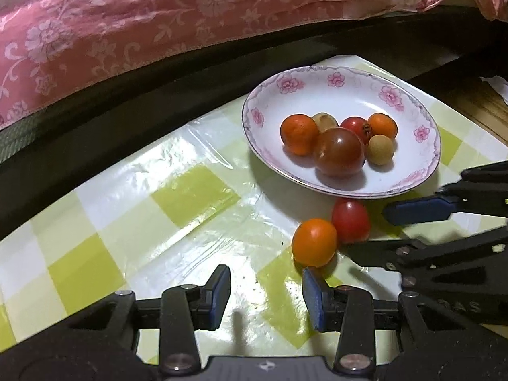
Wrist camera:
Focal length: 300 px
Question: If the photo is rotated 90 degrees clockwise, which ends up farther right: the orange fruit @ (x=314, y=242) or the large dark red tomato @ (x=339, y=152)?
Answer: the large dark red tomato

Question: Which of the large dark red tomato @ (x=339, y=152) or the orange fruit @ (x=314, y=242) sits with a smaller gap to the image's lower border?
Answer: the orange fruit

